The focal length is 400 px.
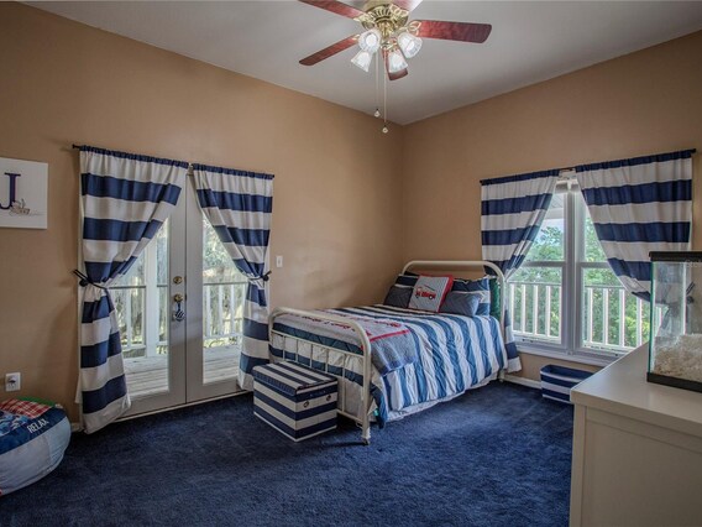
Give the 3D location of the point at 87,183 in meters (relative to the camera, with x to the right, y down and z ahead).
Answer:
(-1.82, -0.55, 2.68)

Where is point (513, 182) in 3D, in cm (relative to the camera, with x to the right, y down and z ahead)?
(154, -77, 390)

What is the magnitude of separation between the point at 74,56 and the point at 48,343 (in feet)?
6.47

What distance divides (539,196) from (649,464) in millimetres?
3095

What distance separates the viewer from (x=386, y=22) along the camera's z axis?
217cm

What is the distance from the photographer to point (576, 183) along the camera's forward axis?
359 centimetres

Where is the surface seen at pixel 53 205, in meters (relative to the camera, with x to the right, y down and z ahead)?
(-2.01, -0.39, 2.62)

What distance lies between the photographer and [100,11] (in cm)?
259

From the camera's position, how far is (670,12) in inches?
108

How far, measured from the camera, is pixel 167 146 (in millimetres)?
3101

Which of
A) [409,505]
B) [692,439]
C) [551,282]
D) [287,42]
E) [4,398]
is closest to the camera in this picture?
[692,439]

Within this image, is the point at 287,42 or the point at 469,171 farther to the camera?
the point at 469,171

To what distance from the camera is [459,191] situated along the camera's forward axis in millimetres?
4376

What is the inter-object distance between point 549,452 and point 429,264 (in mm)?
2276

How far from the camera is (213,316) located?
3454 millimetres

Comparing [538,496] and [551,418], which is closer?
[538,496]

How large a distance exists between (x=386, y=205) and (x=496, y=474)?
10.2 ft

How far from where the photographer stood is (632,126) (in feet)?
10.7

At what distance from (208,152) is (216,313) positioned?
1378 millimetres

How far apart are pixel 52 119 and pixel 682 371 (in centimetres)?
350

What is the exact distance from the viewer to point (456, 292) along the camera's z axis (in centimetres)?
394

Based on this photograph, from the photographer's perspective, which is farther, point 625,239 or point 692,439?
point 625,239

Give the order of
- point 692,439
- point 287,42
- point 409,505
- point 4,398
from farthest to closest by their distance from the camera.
point 287,42
point 4,398
point 409,505
point 692,439
